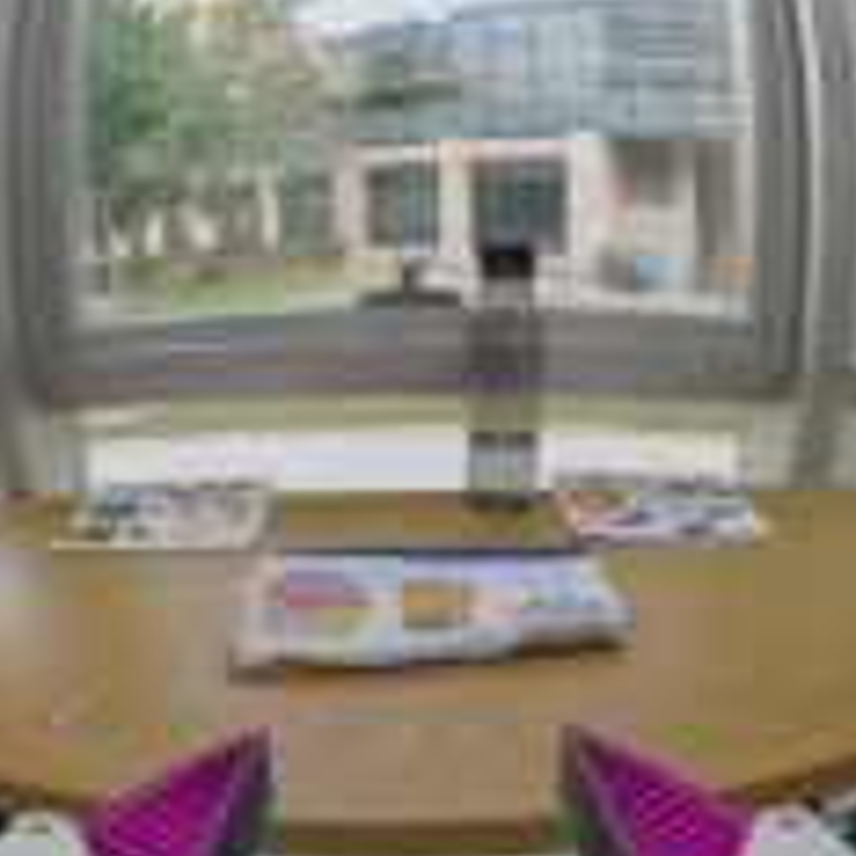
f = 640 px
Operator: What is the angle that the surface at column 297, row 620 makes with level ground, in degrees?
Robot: 3 degrees
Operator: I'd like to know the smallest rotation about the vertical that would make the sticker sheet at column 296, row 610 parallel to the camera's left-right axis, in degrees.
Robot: 6 degrees
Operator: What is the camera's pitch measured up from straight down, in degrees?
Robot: 71 degrees
